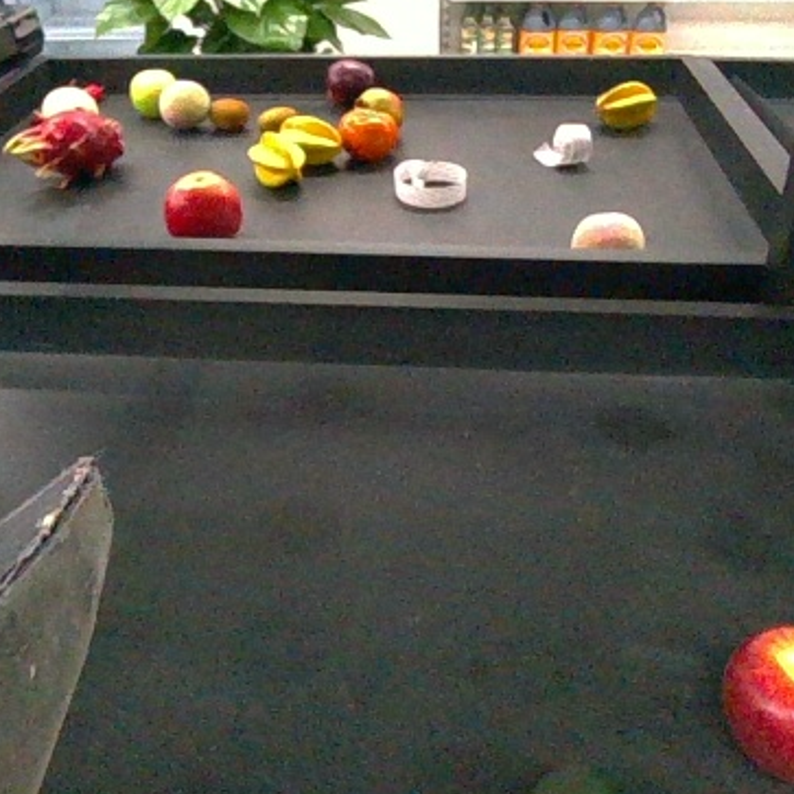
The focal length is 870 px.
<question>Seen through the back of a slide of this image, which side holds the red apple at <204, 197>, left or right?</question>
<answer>right</answer>
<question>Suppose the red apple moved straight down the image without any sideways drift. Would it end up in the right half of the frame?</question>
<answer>no</answer>
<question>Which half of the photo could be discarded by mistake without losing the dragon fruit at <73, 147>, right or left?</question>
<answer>right</answer>
